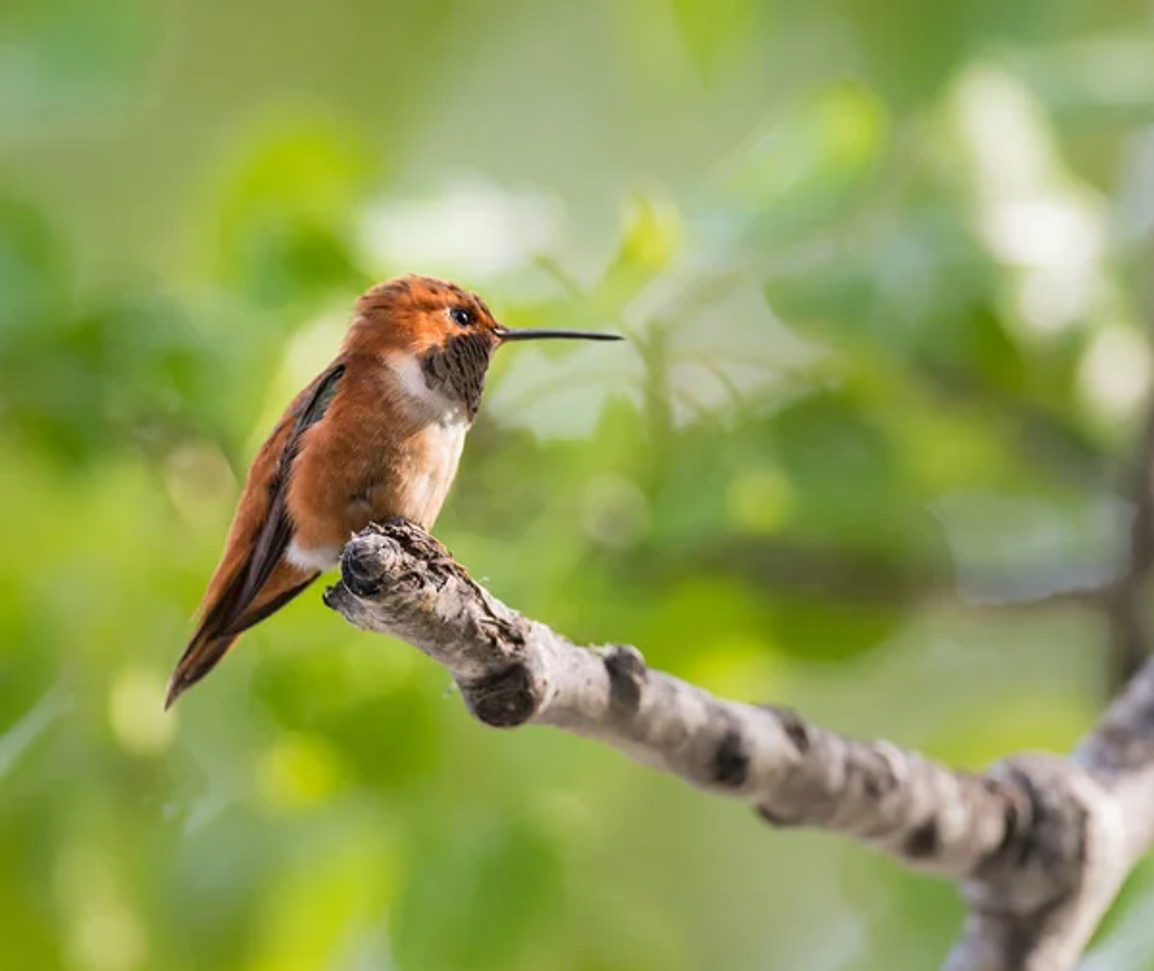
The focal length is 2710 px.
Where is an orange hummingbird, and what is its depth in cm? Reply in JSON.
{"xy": [354, 452], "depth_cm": 37.4}
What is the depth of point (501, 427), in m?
0.512
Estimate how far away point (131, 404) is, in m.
0.540
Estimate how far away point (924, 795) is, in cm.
42.0
